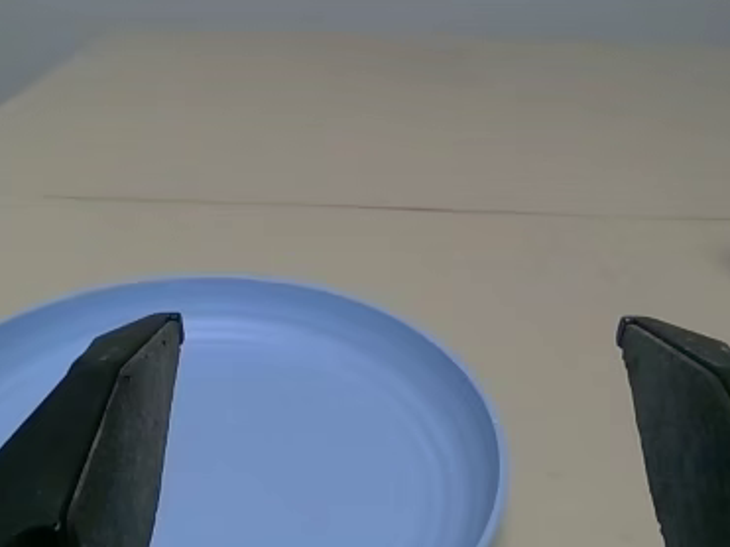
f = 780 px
[request] Which is nearer in depth, point [73, 441] or point [612, 138]?
a: point [73, 441]
b: point [612, 138]
[reply] a
[request] Which is nearer in depth, point [99, 508] or point [581, 233]?
a: point [581, 233]
b: point [99, 508]
[reply] b
[request] Which is nearer in depth, point [396, 16] or point [483, 207]?
a: point [483, 207]
b: point [396, 16]
[reply] a
[request] Camera distance of point [579, 408]?
a: 503 mm
b: 103 mm
c: 175 mm
d: 296 mm
[reply] d
[request] How far are point [483, 207] and point [612, 138] from each other?
a: 24 mm
b: 99 mm
c: 49 mm
d: 201 mm
[reply] d
[request] Please estimate how far point [581, 233] lies from point [99, 508].
a: 397 mm
b: 625 mm
[reply] a
[request] How far off is point [73, 441] from point [396, 16]?
a: 463 mm
b: 798 mm
c: 1376 mm
[reply] c
